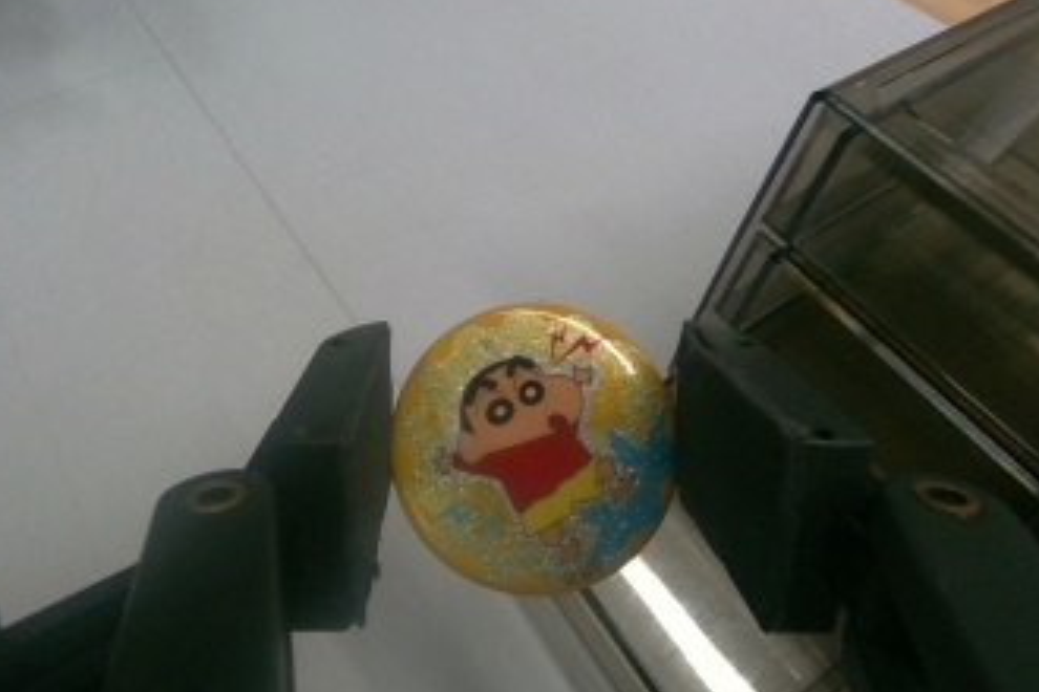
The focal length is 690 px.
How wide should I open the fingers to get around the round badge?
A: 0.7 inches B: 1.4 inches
B

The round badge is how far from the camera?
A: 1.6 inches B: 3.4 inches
B

